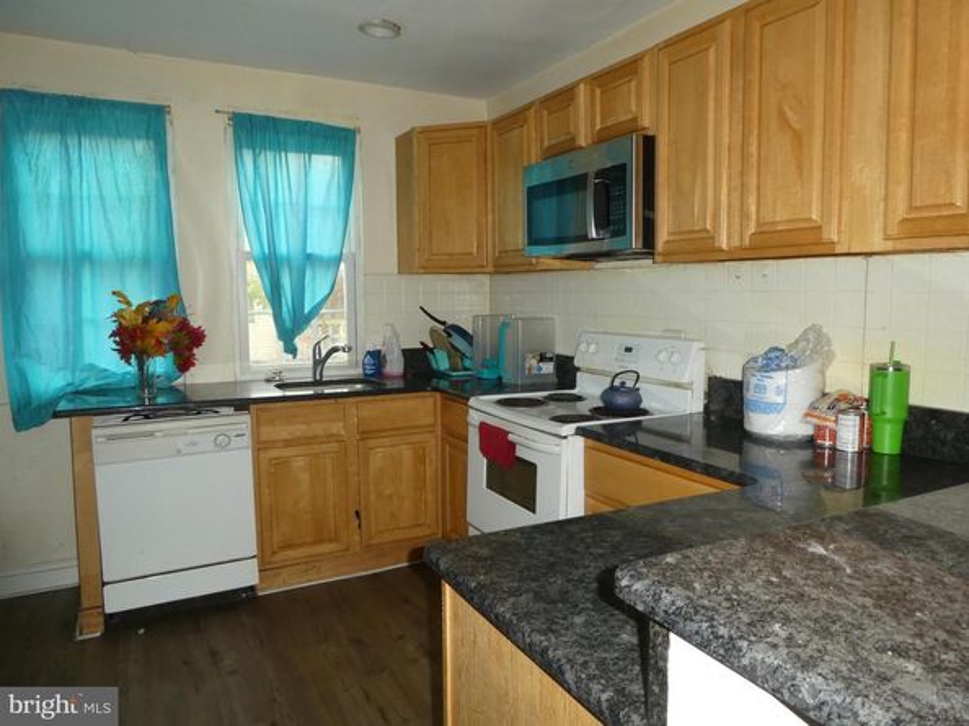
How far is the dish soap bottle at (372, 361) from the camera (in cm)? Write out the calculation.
Endpoints: (372, 347), (372, 379)
Actual span ≈ 17.2 cm
Span in the image = 379 - 347 = 32 px
Focal length ≈ 670 px
Depth = focal length * actual span / span in the image = 670 * 17.2 / 32 = 360.1 cm
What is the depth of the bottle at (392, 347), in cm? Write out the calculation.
Endpoints: (390, 324), (394, 378)
Actual span ≈ 30.0 cm
Span in the image = sqrt((394 - 390)^2 + (378 - 324)^2) = 54 px
Depth = focal length * actual span / span in the image = 670 * 30.0 / 54 = 372.2 cm
